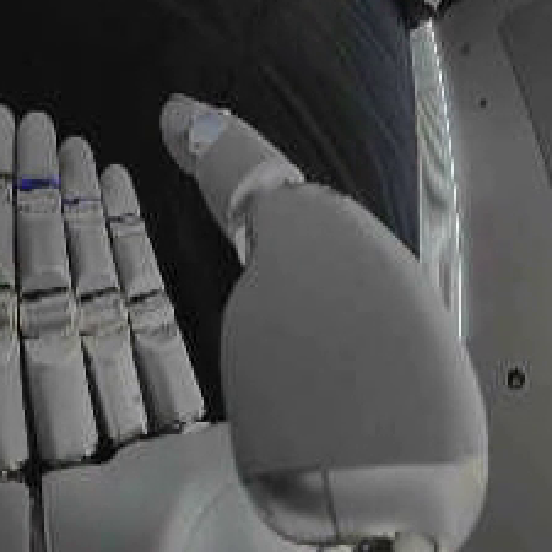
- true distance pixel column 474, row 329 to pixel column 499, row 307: 0.13 meters
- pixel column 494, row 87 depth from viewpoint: 1.52 meters
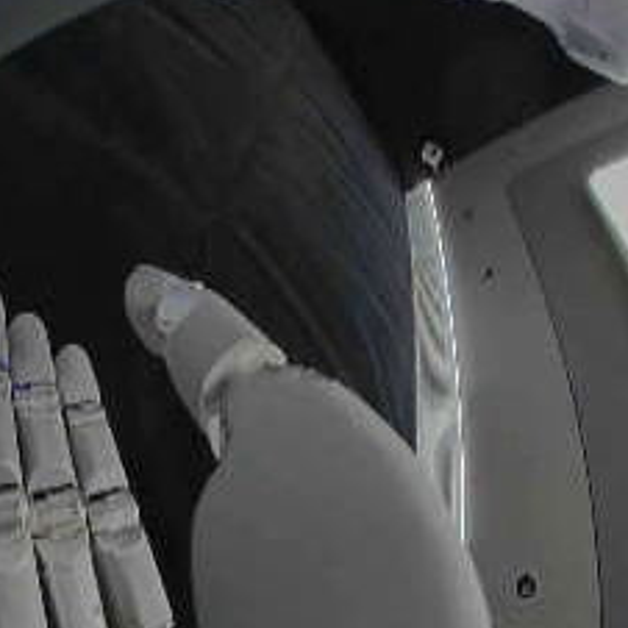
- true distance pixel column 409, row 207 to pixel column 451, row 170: 0.33 meters
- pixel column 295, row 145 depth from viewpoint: 1.21 meters
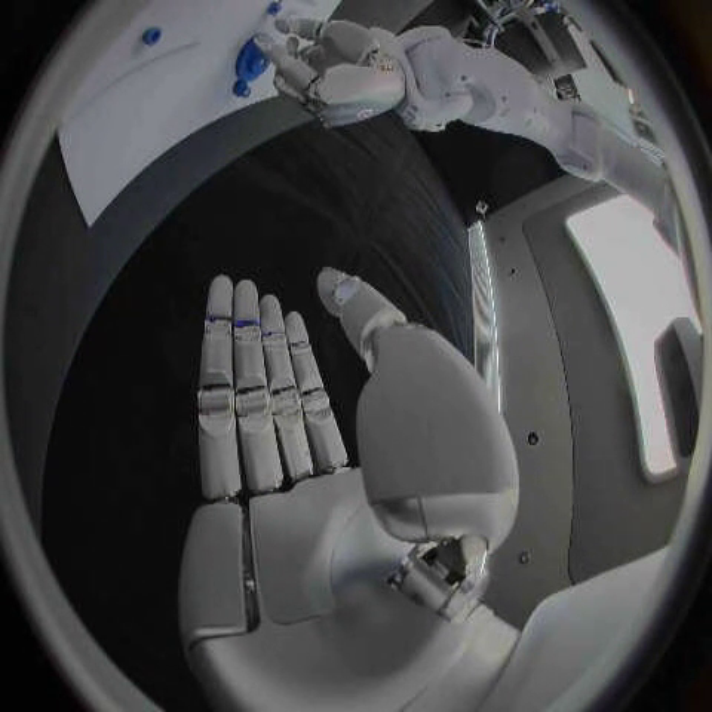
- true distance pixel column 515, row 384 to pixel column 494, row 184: 1.59 meters
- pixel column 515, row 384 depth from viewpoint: 1.14 meters
